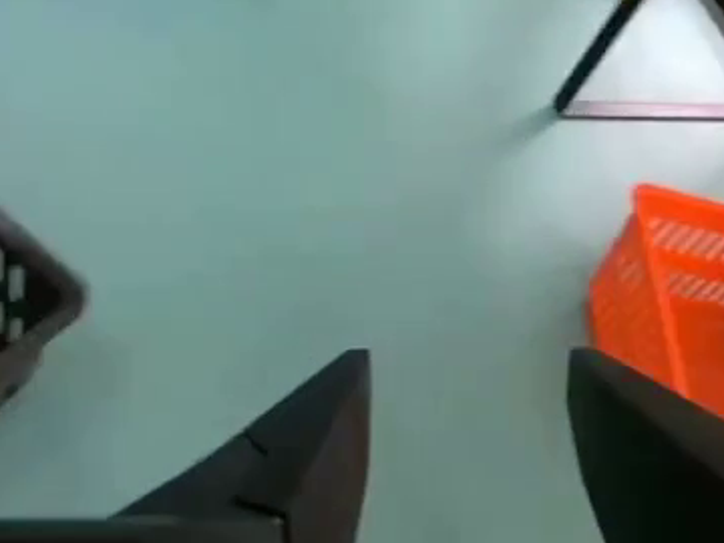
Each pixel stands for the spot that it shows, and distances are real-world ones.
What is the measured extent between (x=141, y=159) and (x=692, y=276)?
22.6 centimetres

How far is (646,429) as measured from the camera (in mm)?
78

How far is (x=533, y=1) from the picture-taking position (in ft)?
1.25

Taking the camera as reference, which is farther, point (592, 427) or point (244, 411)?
point (244, 411)

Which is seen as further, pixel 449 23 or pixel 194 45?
pixel 449 23

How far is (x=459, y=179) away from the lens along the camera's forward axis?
0.949 ft

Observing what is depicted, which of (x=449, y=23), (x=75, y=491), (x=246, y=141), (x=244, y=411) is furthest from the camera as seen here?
(x=449, y=23)

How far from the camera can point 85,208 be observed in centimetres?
23.2

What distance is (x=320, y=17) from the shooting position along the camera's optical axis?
31.6cm

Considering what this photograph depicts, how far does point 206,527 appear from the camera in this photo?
0.139ft

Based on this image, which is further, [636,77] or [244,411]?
[636,77]

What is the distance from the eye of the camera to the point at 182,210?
0.794 ft

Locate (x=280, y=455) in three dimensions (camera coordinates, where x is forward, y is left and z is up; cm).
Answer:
(7.2, 0.9, -2.0)

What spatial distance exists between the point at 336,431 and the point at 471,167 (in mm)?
233

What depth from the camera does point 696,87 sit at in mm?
389

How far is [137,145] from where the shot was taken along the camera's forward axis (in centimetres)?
25.0

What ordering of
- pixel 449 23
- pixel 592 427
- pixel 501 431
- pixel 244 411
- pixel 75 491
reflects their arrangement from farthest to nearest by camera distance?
pixel 449 23 → pixel 501 431 → pixel 244 411 → pixel 75 491 → pixel 592 427

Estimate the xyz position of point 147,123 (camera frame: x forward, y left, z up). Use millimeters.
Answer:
(257, 80, 55)

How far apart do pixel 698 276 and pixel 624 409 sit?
217 mm

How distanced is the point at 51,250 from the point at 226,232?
0.06 meters

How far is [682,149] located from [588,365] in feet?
1.00

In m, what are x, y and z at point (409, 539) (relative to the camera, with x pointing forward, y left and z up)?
(0.205, -0.015, -0.084)

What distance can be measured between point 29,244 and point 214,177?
0.317 feet
